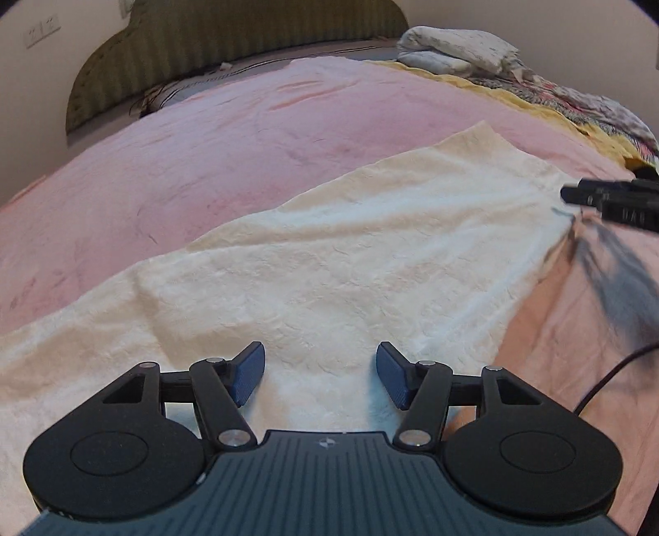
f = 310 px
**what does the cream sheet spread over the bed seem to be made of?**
thin, wrinkled fabric

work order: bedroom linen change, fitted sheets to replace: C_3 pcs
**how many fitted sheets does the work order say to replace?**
the work order says to replace C_3 pcs.

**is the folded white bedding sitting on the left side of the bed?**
no, the folded white bedding is on the right side, toward the back.

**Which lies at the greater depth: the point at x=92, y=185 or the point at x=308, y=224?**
the point at x=92, y=185

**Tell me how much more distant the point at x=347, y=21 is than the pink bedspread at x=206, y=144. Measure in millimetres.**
around 957 mm

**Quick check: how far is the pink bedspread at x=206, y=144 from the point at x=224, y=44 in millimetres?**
around 1145 mm

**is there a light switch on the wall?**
yes, there's a white switch plate on the wall at the upper left.

